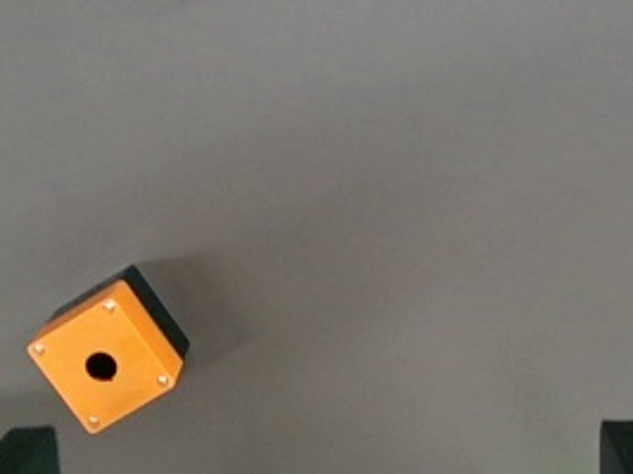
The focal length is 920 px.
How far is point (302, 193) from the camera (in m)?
0.674
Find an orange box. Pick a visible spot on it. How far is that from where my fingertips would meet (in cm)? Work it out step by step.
Where the fingertips would meet: at (331, 439), depth ≈ 16.4 cm
Orange box: at (110, 349), depth ≈ 62.5 cm
Forward = object depth - fingertip depth = 62.5 - 16.4 = 46.1 cm
Right of the fingertips ≈ -18.1 cm
Down from the fingertips ≈ 10.7 cm
Total distance = √(forward² + right² + down²) = √(46.1² + (-18.1)² + 10.7²) = 50.7 cm
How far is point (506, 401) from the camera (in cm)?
71.3
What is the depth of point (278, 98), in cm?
66.0
